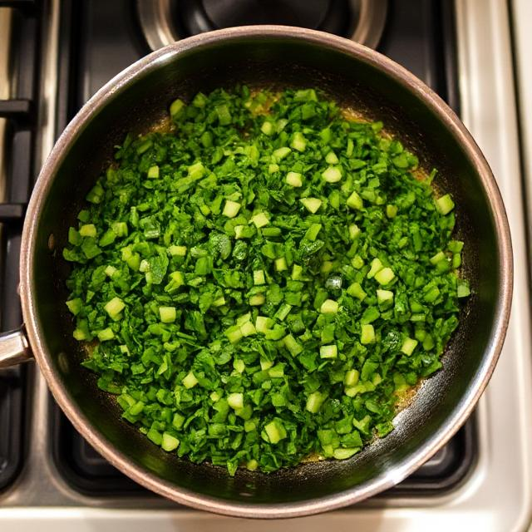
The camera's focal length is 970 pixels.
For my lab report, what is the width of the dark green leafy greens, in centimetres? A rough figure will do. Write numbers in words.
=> Twenty-two centimetres
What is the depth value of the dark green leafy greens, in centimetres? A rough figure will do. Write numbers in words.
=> Fifty-three centimetres
